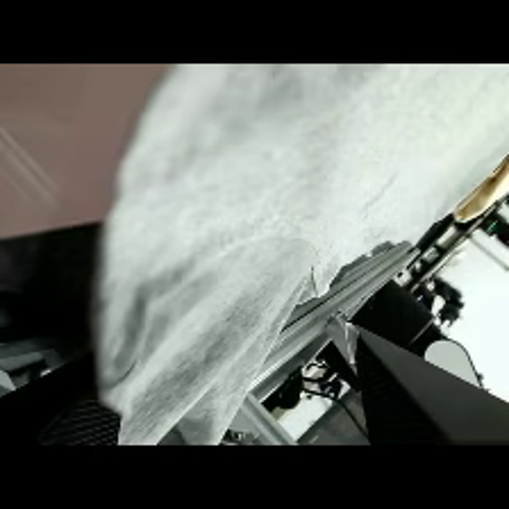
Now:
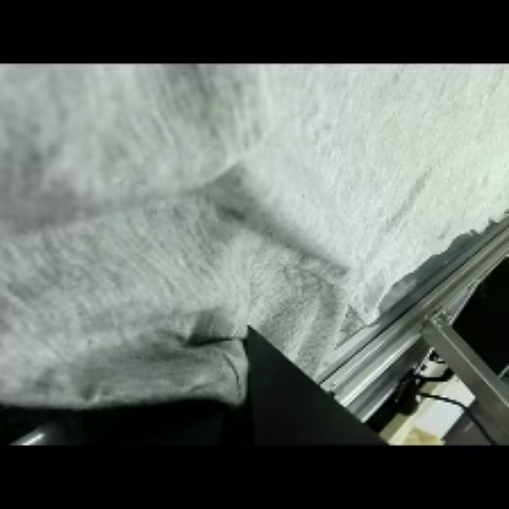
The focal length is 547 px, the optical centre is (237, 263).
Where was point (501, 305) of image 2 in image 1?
[384, 318]
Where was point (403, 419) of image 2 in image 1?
[281, 412]
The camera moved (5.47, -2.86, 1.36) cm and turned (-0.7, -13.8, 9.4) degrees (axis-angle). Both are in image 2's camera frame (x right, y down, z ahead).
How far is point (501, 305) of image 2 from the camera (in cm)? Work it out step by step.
Match in image 1: (384, 318)
Lens distortion: small
With the camera's turn undone = (384, 318) rotated by (0.7, 13.8, -9.4) degrees = (545, 278)
Shift in x = 545 - 501 = 44 px
Pixels from centre = 545 - 237 = 308 px
Depth = (focal length × move right - pixels from centre × move ahead) / shift = (547 × 5.47 - 308 × 1.36) / 44 = (2992.09 - 418.88) / 44 = 2573.21 / 44 = 58.5 cm
